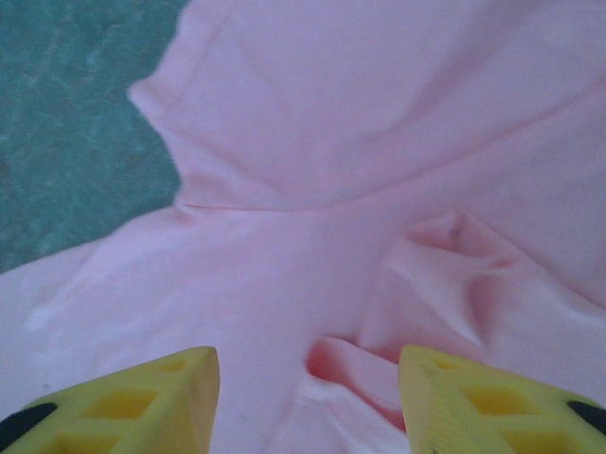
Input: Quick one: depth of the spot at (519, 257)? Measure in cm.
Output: 13.7 cm
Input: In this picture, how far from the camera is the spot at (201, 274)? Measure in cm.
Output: 20.8 cm
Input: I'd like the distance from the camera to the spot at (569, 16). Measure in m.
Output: 0.123 m
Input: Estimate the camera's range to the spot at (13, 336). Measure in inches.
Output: 12.2 in
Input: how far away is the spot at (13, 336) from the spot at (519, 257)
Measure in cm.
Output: 38.0 cm
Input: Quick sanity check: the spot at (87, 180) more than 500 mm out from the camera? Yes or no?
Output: no
